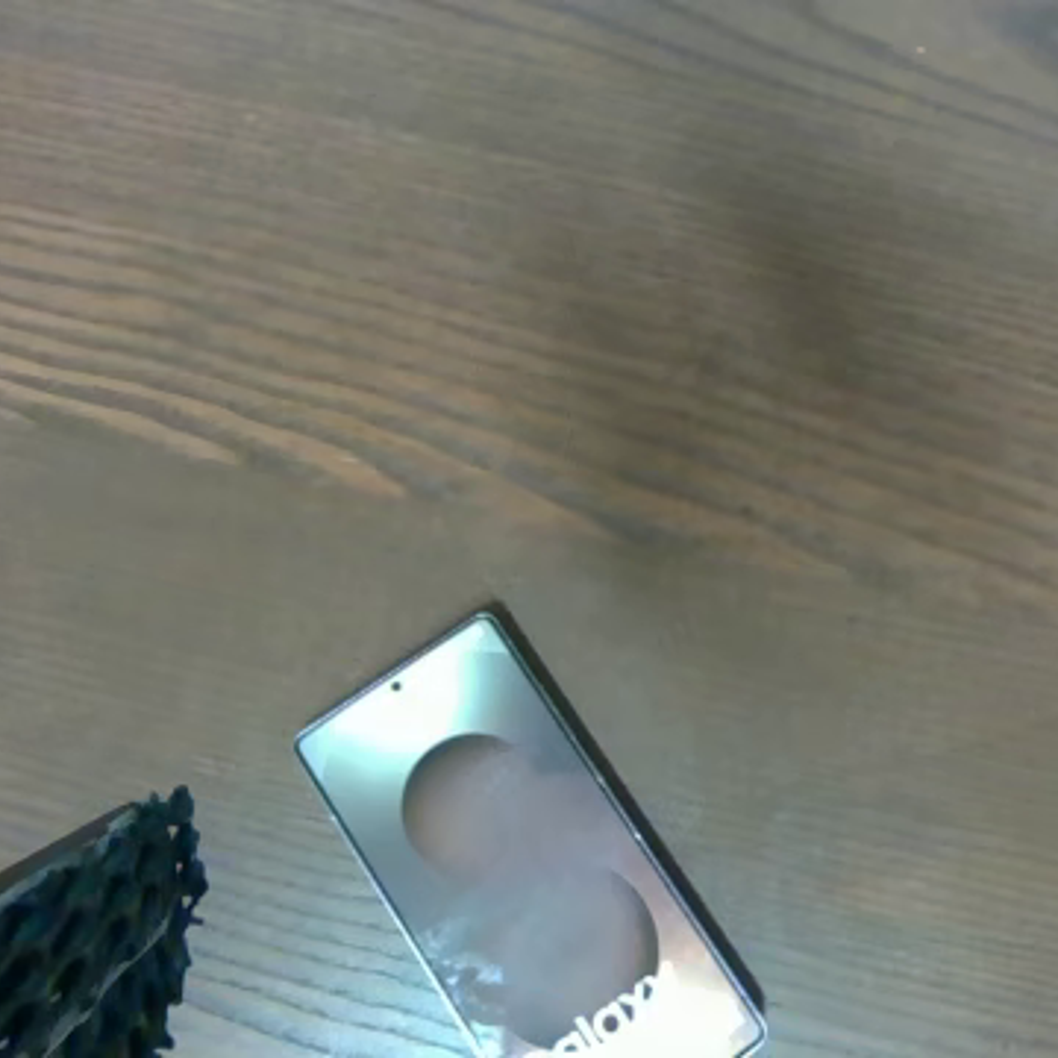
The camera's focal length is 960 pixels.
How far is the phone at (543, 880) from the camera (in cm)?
30.0
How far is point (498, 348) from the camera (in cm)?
35.1
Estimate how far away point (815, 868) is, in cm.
31.7
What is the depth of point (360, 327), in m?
0.350
